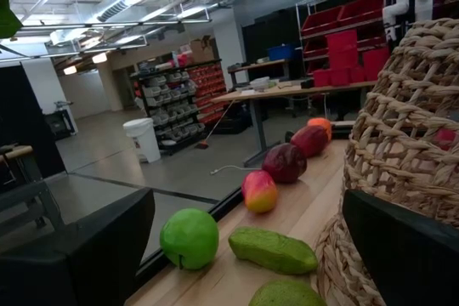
After the fruit at column 281, row 253 and the green apple trade places, the fruit at column 281, row 253 ends up on which side of where it started in the image, left or right?
A. right
B. left
B. left
If a flashlight at the green apple were aimed straight at the fruit at column 281, row 253, which way across the photo would its beam point, left or right?
A. right
B. left
A. right
Would the basket at column 434, row 94 have to move rightward in the picture to reach its centre?
A. yes
B. no
B. no
